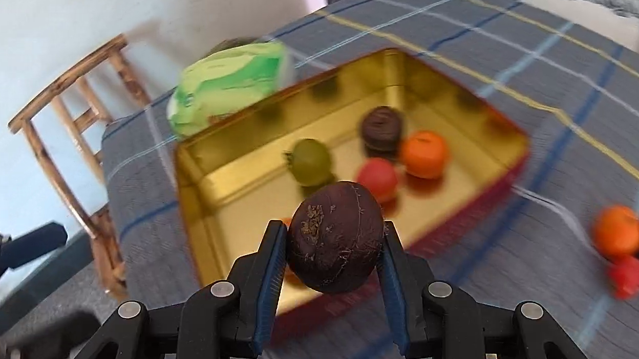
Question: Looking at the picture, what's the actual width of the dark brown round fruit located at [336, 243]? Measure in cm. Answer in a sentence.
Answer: The true width of the dark brown round fruit located at [336, 243] is 3.4 cm.

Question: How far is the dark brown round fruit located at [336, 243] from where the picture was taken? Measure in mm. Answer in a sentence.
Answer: The distance between the lens and the dark brown round fruit located at [336, 243] is 101 mm.

